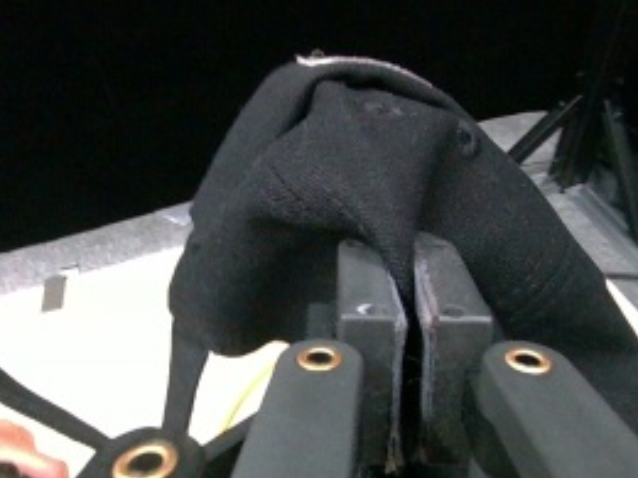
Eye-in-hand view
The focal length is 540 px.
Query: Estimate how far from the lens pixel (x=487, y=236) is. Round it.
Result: 12 cm
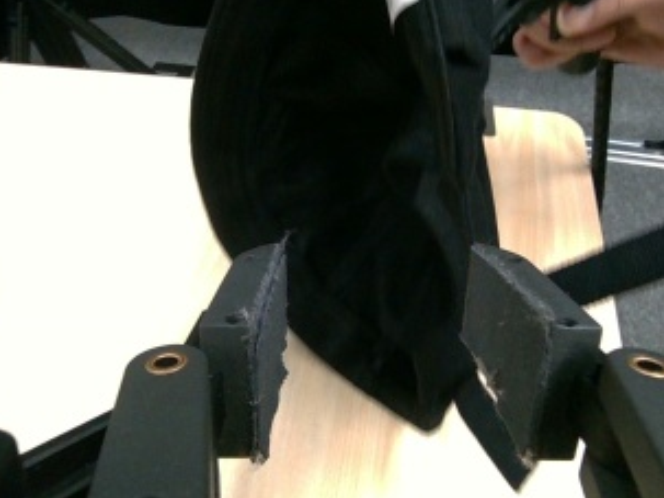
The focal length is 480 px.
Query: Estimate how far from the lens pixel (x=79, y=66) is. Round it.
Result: 136 cm
